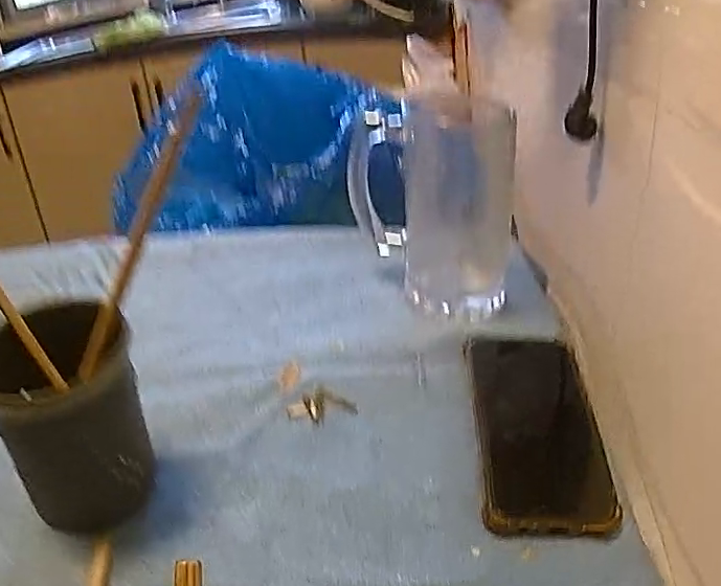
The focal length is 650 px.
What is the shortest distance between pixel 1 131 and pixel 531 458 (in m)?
1.552

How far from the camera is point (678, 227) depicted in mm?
495

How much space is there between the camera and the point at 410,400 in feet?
1.312

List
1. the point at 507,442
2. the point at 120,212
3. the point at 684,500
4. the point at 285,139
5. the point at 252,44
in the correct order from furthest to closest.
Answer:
the point at 252,44 > the point at 285,139 > the point at 120,212 > the point at 684,500 > the point at 507,442

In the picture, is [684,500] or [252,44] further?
[252,44]

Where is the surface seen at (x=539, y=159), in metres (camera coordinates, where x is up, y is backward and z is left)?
(0.196, -0.881, -0.259)

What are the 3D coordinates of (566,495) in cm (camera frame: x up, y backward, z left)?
(-10.1, -32.7, -11.7)

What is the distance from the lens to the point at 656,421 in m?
0.530

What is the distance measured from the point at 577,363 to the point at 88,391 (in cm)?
31.1

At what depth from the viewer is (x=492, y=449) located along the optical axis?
0.358 m

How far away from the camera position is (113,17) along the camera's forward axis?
178.4 centimetres

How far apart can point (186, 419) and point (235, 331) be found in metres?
0.096

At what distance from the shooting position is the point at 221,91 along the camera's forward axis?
0.807 metres

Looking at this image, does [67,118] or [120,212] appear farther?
[67,118]

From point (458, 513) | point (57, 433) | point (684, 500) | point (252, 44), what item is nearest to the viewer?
point (57, 433)

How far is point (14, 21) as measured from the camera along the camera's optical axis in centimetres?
185.7

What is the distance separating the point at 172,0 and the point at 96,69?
49.5 cm

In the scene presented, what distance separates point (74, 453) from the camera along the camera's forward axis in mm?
272

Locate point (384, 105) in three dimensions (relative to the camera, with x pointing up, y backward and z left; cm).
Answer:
(24.1, -80.6, -4.1)

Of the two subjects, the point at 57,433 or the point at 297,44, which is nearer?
the point at 57,433

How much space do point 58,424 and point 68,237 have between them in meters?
1.509

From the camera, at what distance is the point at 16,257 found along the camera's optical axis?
0.571 meters

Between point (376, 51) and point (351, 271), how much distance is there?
1.028 m
